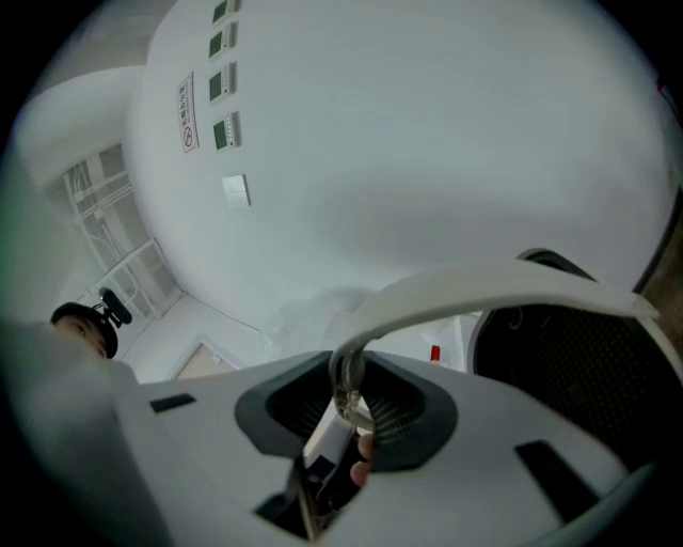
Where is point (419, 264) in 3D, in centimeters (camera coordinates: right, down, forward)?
(15.3, -1.6, 31.6)

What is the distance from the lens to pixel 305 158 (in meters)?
0.25

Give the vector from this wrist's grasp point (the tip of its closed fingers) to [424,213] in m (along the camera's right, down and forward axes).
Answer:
(0.141, -0.154, 0.145)

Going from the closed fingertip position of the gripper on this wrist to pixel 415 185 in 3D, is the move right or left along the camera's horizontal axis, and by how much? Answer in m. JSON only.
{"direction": "right", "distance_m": 0.119}

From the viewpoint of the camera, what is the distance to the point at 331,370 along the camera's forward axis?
0.302 ft

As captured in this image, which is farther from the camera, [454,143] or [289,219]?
[289,219]

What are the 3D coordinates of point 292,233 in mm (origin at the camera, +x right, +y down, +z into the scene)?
(-127, -93, 372)

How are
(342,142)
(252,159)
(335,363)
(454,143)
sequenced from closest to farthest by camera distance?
(335,363) < (454,143) < (342,142) < (252,159)

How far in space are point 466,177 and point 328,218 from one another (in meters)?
0.26

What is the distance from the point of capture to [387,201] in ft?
0.86

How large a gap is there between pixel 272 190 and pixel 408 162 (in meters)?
0.28

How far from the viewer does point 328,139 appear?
0.22 meters

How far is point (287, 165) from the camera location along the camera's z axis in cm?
26.9

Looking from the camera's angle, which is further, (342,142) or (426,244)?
(426,244)

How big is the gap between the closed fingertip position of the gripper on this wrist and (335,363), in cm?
1.5

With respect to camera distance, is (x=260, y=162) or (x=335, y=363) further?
(x=260, y=162)

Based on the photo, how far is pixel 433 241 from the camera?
0.28 metres

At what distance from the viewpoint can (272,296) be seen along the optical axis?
1.900 feet

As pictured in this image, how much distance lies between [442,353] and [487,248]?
0.25 m

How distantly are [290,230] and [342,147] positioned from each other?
0.22 m

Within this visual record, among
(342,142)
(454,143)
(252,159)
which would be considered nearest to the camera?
(454,143)

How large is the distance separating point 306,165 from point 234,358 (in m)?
1.09

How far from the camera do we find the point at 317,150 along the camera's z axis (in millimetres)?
238

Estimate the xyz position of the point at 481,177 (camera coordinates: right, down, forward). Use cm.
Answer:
(20.9, -14.5, 18.2)

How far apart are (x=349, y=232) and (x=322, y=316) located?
0.21m

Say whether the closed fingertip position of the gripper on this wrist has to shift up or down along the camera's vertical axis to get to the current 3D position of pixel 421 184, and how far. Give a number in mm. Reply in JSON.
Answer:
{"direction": "up", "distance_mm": 193}

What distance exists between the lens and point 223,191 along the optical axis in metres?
0.35
